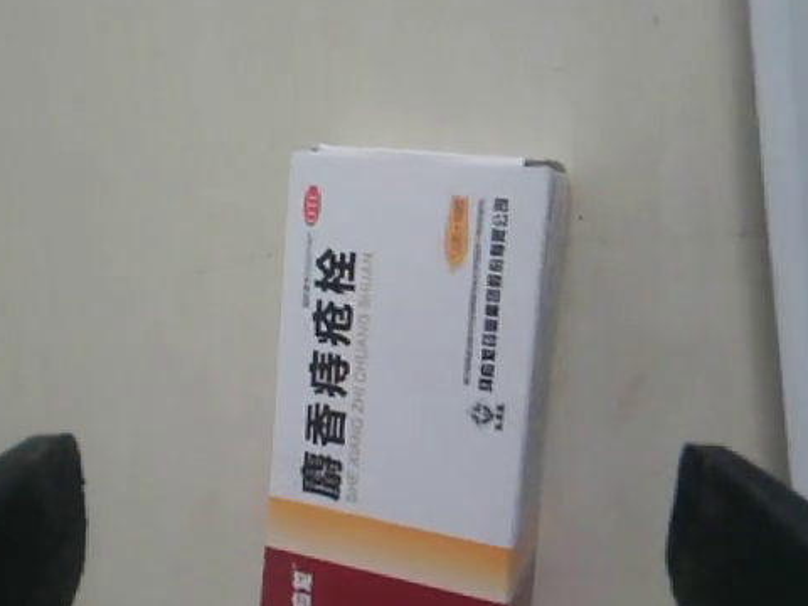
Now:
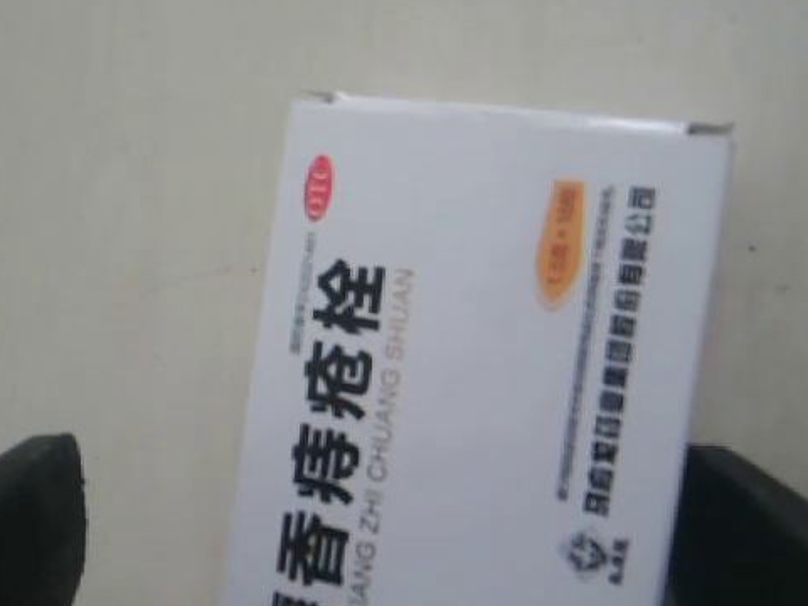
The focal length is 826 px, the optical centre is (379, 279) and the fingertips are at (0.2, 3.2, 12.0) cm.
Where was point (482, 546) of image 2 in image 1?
[423, 414]
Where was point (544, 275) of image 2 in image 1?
[448, 252]
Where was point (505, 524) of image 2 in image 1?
[435, 400]
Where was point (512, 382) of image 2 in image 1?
[434, 317]
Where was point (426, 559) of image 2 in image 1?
[392, 425]
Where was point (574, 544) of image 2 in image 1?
[474, 409]
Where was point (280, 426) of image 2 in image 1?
[300, 353]
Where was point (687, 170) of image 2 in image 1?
[526, 187]
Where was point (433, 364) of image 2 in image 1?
[389, 309]
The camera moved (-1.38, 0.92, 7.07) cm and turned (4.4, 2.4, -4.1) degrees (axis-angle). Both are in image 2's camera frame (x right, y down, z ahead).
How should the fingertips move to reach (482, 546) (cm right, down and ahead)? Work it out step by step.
Match in image 1: (423, 414)
Lens distortion: small
With the camera's turn undone = (423, 414) rotated by (-4.4, -2.4, 4.1) degrees = (377, 481)
Parallax in x = 377 - 482 = -105 px
Pixels from centre = 377 - 379 = -2 px
Depth = (focal length × move right - pixels from centre × move ahead) / parallax = (826 × (-1.38) - (-2) × 7.07) / (-105) = (-1139.88 - (-14.14)) / (-105) = -1125.74 / (-105) = 10.7 cm
Right of the camera = (x - centre x) × depth / focal length = (482 - 379) × 10.7 / 826 = 1.3 cm
Down from the camera = (y - centre y) × depth / focal length = (546 - 279) × 10.7 / 826 = 3.5 cm
From the fingertips = (right, down, depth) - fingertips = (1.3, 3.5, 10.7) - (0.2, 3.2, 12.0) = (1.1, 0.3, -1.3) cm
Is that point where the fingertips would close? yes
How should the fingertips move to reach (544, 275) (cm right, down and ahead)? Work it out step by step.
Match in image 1: (448, 252)
Lens distortion: small
With the camera's turn undone = (448, 252) rotated by (-4.4, -2.4, 4.1) degrees = (413, 319)
Parallax in x = 413 - 544 = -131 px
Pixels from centre = 413 - 379 = 34 px
Depth = (focal length × move right - pixels from centre × move ahead) / parallax = (826 × (-1.38) - 34 × 7.07) / (-131) = (-1139.88 - 240.38) / (-131) = -1380.26 / (-131) = 10.5 cm
Right of the camera = (x - centre x) × depth / focal length = (544 - 379) × 10.5 / 826 = 2.1 cm
Down from the camera = (y - centre y) × depth / focal length = (275 - 279) × 10.5 / 826 = -0.1 cm
From the fingertips = (right, down, depth) - fingertips = (2.1, -0.1, 10.5) - (0.2, 3.2, 12.0) = (1.9, -3.3, -1.5) cm
Is that point where the fingertips would close? no
